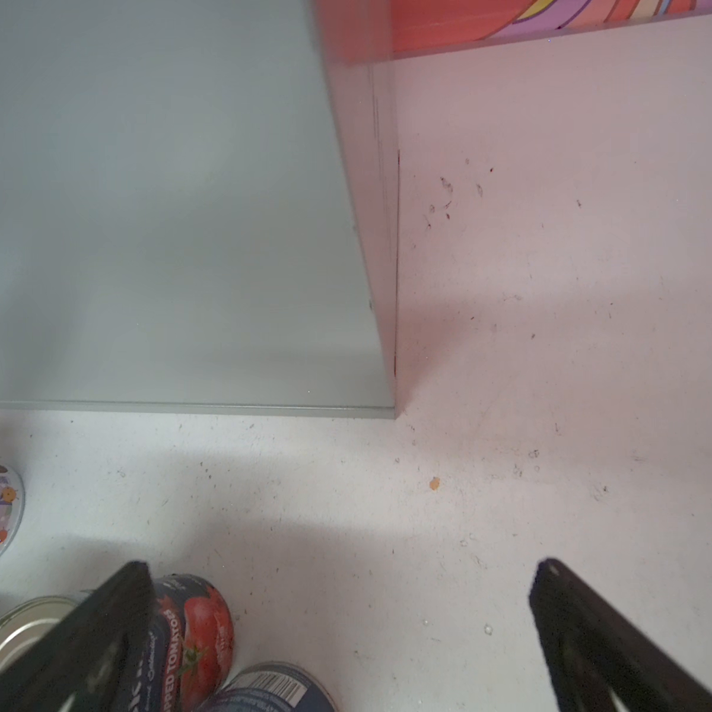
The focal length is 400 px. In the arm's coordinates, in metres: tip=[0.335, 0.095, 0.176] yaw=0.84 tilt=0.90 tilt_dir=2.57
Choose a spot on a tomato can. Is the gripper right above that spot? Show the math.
Tomato can: at (190, 622)
Where the gripper would land: (387, 558)
Offset right in the picture ≈ -0.101 m
Offset up in the picture ≈ -0.027 m
Picture right, in the arm's axes = (cos(yaw), sin(yaw)) = (cos(0.84), sin(0.84)) = (0.667, 0.745)
Picture up, in the arm's axes = (-sin(yaw), cos(yaw)) = (-0.745, 0.667)
Move = offset right · picture right + offset up · picture up = -0.101 · (0.667, 0.745) + (-0.027) · (-0.745, 0.667) = (-0.047, -0.093) m
Target = tip + move = (0.335, 0.095) + (-0.047, -0.093) = (0.288, 0.002) m
Distance to move = √((-0.047)² + (-0.093)²) = 0.104 m
Lined up (within 0.02 m)? 0.104 ≥ 0.02, so no
